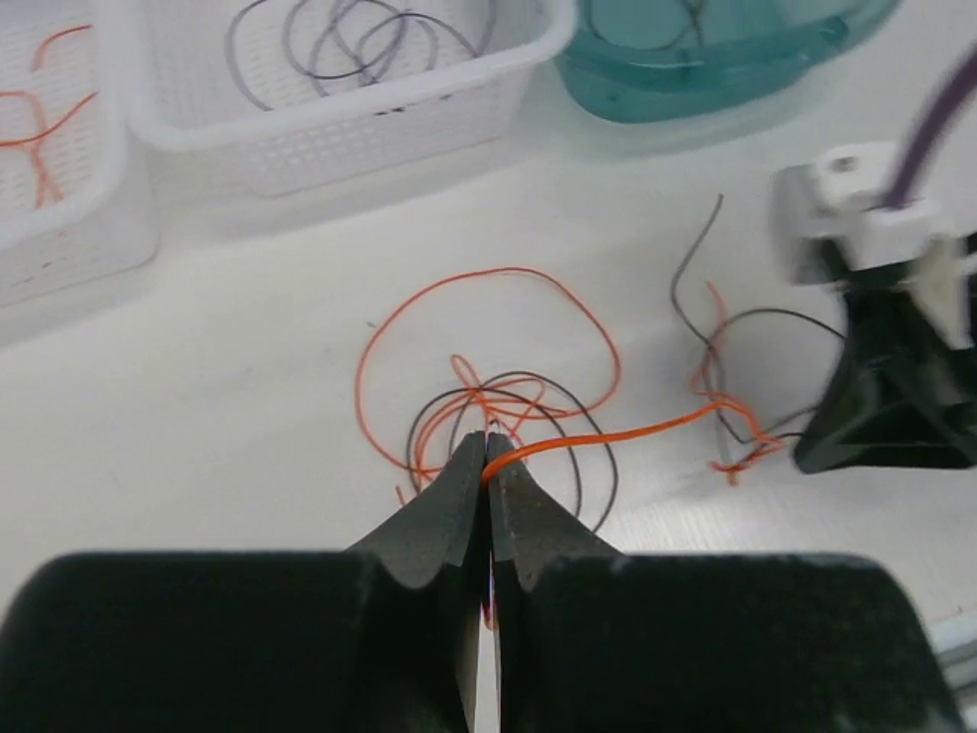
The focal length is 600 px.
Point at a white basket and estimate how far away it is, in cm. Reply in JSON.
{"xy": [188, 107], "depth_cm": 37.7}
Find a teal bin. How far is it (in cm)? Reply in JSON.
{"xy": [646, 60], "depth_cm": 35.8}
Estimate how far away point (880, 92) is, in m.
0.45
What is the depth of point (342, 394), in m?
0.38
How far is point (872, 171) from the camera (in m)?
0.20
